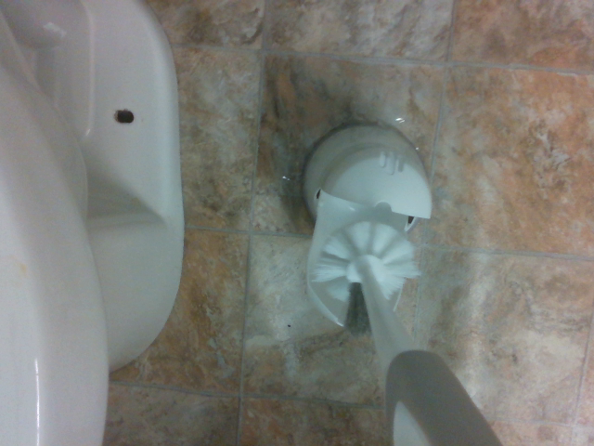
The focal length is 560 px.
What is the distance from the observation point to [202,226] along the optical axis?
0.652m

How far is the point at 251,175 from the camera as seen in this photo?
2.092 feet

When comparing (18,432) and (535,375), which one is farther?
(535,375)

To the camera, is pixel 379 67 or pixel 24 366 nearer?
pixel 24 366

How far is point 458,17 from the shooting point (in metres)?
0.598

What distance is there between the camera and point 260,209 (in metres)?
0.646

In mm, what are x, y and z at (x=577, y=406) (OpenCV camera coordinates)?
(344, 222, 690)

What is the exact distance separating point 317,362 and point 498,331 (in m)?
0.218

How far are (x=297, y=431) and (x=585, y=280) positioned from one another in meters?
0.388

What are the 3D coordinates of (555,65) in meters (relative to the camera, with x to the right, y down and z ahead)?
(0.279, -0.169, 0.608)

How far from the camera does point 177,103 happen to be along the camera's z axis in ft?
2.056

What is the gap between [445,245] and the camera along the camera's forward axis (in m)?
0.652

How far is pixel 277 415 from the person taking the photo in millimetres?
701

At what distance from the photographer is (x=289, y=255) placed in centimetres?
65.7

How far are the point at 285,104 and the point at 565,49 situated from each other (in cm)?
30.4

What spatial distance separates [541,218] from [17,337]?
55.6 centimetres

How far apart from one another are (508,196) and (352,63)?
0.230 m

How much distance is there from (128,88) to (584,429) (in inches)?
26.53

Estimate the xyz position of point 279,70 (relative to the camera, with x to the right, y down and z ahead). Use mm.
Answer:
(-16, -167, 613)

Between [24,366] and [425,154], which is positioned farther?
[425,154]

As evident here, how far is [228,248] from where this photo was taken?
657 mm
